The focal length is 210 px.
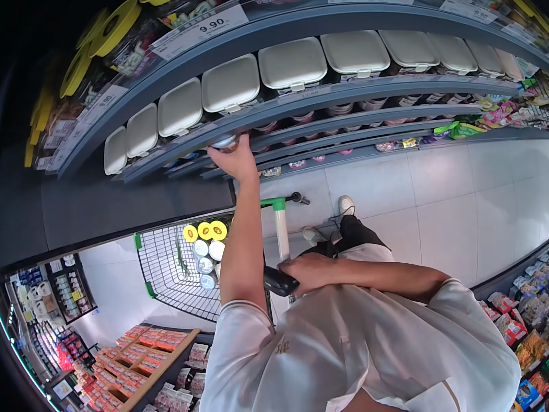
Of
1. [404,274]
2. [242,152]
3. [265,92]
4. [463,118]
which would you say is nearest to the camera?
[404,274]

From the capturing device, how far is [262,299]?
362mm

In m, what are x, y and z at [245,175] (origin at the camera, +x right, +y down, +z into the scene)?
(-0.064, -0.066, 0.455)

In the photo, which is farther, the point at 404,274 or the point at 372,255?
the point at 372,255

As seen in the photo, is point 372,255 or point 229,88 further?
point 372,255

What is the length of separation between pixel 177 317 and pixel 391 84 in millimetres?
2578

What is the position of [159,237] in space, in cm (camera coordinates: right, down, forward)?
(-66.5, 17.0, 107.2)

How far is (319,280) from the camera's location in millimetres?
409

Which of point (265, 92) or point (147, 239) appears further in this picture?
point (147, 239)

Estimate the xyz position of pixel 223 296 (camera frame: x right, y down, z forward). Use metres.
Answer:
(-0.093, 0.158, 0.343)

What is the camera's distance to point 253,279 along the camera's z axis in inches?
14.65

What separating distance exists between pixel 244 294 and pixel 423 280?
0.33 m

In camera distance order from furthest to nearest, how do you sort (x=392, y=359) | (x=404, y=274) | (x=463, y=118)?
(x=463, y=118) > (x=404, y=274) > (x=392, y=359)

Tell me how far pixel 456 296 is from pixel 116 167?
742 millimetres

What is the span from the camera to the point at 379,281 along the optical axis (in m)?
0.35

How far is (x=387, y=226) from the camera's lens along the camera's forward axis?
4.309ft

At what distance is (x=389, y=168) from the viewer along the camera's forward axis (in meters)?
1.26

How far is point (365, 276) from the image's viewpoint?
366 mm

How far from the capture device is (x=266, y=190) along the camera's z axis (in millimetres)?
1457

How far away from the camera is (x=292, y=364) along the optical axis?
7.59 inches

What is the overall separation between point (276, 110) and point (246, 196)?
0.19m

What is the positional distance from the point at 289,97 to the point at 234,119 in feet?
0.39

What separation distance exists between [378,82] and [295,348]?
0.47 metres
